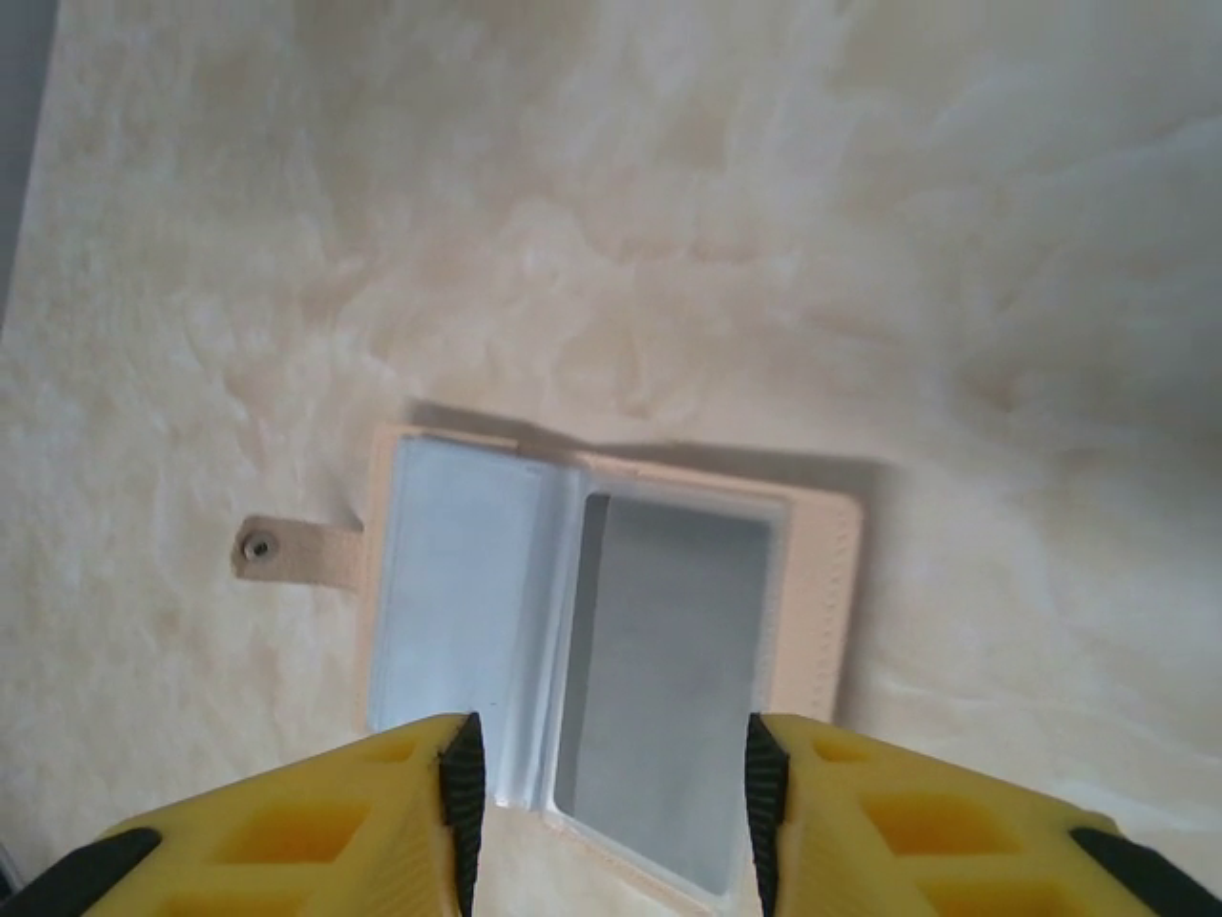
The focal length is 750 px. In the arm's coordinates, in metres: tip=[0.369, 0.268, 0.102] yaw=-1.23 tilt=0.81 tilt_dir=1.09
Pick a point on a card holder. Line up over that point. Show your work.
Card holder: pixel (611, 640)
Going straight down, the gripper lands at: (847, 660)
Offset right in the image ≈ -0.060 m
Offset up in the image ≈ 0.000 m
Image right, in the arm's axes = (cos(yaw), sin(yaw)) = (cos(-1.23), sin(-1.23)) = (0.334, -0.942)
Image up, in the arm's axes = (-sin(yaw), cos(yaw)) = (0.942, 0.334)
Move = offset right × image right + offset up × image up = -0.060 × (0.334, -0.942) + 0.000 × (0.942, 0.334) = (-0.020, 0.057) m
Target = tip + move = (0.369, 0.268) + (-0.020, 0.057) = (0.349, 0.325) m
Length of the move = √((-0.020)² + 0.057²) = 0.060 m
Lined up before the move (within 0.02 m)? 0.060 ≥ 0.02, so no
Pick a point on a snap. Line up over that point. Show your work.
Snap: pixel (258, 549)
Going straight down, the gripper lands at: (847, 660)
Offset right in the image ≈ -0.186 m
Offset up in the image ≈ 0.024 m
Image right, in the arm's axes = (cos(yaw), sin(yaw)) = (cos(-1.23), sin(-1.23)) = (0.334, -0.942)
Image up, in the arm's axes = (-sin(yaw), cos(yaw)) = (0.942, 0.334)
Move = offset right × image right + offset up × image up = -0.186 × (0.334, -0.942) + 0.024 × (0.942, 0.334) = (-0.040, 0.183) m
Target = tip + move = (0.369, 0.268) + (-0.040, 0.183) = (0.329, 0.451) m
Length of the move = √((-0.040)² + 0.183²) = 0.187 m
Lined up before the move (within 0.02 m)? 0.187 ≥ 0.02, so no
